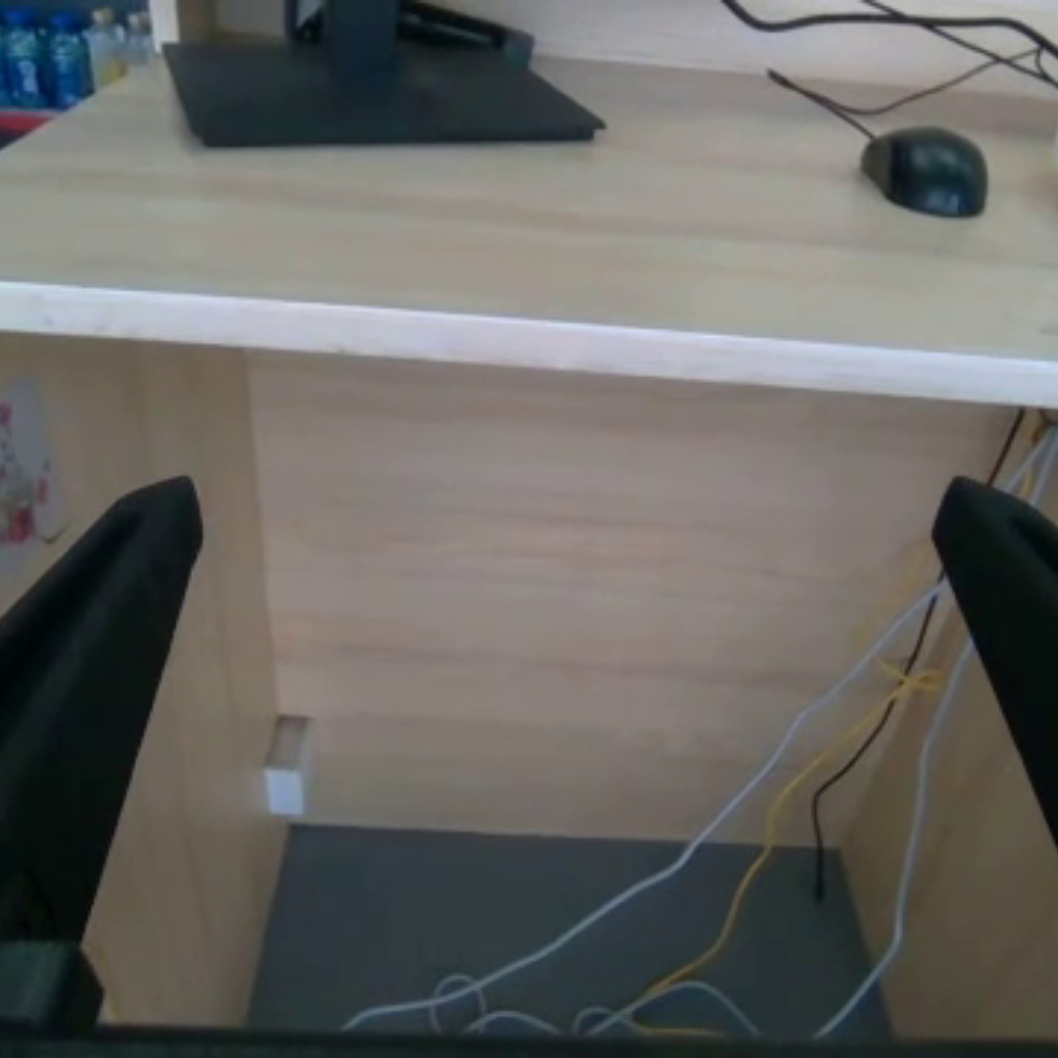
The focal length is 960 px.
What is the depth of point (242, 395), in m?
0.847
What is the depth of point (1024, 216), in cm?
49.8
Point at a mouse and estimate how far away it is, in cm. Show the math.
Location: (927, 166)
Edge pixels: (865, 171), (985, 171)
Span in pixels = 985 − 865 = 120 px
Real span ≈ 6.1 cm
Depth = focal length × real span ÷ span in pixels = 960 × 6.1 ÷ 120 = 48.8 cm
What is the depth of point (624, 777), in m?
1.210
